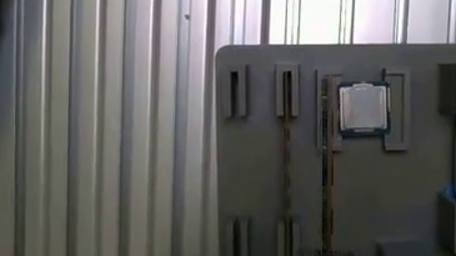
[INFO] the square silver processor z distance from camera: 34.1 cm
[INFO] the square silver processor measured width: 3.4 cm
